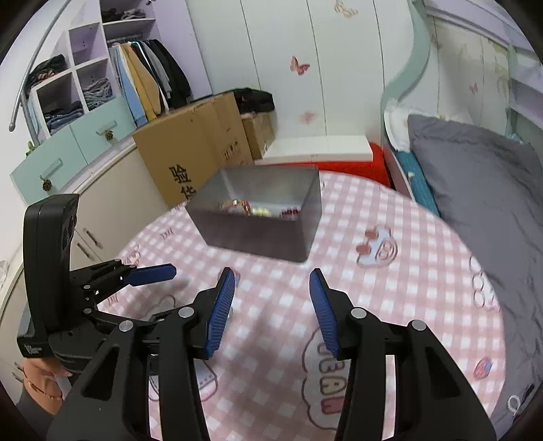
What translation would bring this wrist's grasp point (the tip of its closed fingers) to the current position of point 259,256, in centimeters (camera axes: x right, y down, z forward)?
(-1.4, 0.6, 11.6)

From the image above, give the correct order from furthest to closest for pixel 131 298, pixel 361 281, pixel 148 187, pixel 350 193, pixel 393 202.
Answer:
pixel 148 187
pixel 350 193
pixel 393 202
pixel 131 298
pixel 361 281

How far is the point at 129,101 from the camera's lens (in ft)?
2.606

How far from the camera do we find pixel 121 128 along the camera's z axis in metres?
0.821

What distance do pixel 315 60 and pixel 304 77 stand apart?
0.141 m

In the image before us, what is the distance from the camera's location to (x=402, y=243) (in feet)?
0.694

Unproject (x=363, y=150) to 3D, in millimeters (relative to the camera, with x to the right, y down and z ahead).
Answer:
(516, -390, 1036)

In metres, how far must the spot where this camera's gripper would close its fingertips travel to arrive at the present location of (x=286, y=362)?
0.087

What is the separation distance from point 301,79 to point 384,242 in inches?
48.70

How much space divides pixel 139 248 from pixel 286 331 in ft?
0.906

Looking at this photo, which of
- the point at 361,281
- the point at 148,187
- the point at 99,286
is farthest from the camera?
the point at 148,187

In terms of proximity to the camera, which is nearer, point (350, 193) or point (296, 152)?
point (350, 193)

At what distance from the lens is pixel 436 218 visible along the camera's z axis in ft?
0.727

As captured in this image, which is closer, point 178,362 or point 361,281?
point 178,362

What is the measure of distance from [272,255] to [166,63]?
1394 millimetres

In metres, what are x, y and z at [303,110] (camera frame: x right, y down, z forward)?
(0.210, -0.716, 1.217)

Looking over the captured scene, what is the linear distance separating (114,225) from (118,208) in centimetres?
8.2

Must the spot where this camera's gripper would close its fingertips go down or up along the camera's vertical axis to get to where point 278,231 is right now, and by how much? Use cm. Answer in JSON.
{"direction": "up", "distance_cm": 2.6}

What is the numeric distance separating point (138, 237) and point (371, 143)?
4.523 feet

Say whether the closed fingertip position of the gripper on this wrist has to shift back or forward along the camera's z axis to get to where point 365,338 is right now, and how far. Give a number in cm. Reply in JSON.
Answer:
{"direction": "back", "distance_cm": 6.9}

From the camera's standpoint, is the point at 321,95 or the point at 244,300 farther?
the point at 321,95

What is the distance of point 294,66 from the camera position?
1023 millimetres

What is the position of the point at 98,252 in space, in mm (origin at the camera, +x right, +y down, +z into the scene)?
(-769, 142, 699)

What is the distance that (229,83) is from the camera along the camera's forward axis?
3.846ft

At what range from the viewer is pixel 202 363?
158 millimetres

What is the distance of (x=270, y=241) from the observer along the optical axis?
0.707 ft

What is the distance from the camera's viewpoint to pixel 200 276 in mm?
239
